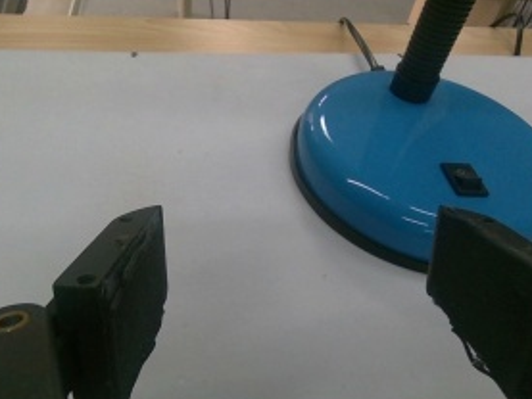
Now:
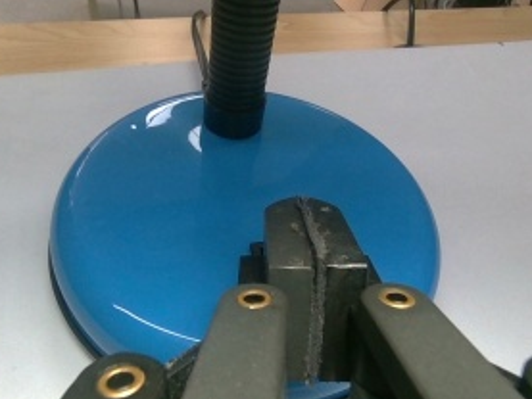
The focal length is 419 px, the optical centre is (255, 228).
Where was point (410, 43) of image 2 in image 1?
[516, 53]
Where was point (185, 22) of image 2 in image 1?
[328, 26]
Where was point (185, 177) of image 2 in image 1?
[387, 122]
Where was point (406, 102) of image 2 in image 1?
[522, 97]
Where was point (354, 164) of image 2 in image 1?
[501, 126]
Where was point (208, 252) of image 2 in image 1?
[414, 165]
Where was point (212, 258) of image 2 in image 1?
[417, 169]
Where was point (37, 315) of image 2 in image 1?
[289, 200]
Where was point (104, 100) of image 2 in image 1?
[296, 75]
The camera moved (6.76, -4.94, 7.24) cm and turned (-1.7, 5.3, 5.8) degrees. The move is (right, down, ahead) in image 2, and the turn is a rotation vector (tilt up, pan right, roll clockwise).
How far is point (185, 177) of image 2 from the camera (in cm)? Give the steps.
Same point in image 1: (387, 122)
Lens distortion: small
With the camera's turn undone = (387, 122) rotated by (1.7, -5.3, -5.8) degrees = (335, 101)
Disparity in x = 335 − 185 = 150 px
Pixels from centre = 335 − 255 = 80 px
Depth = (focal length × move right − pixels from centre × move ahead) / disparity = (419 × 6.76 − 80 × 7.24) / 150 = (2832.44 − 579.2) / 150 = 2253.24 / 150 = 15.0 cm
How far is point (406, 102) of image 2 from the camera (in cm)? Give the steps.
Same point in image 1: (522, 97)
Lens distortion: small
With the camera's turn undone = (522, 97) rotated by (1.7, -5.3, -5.8) degrees = (459, 67)
Disparity in x = 459 − 406 = 53 px
Pixels from centre = 459 − 255 = 204 px
Depth = (focal length × move right − pixels from centre × move ahead) / disparity = (419 × 6.76 − 204 × 7.24) / 53 = (2832.44 − 1476.96) / 53 = 1355.48 / 53 = 25.6 cm
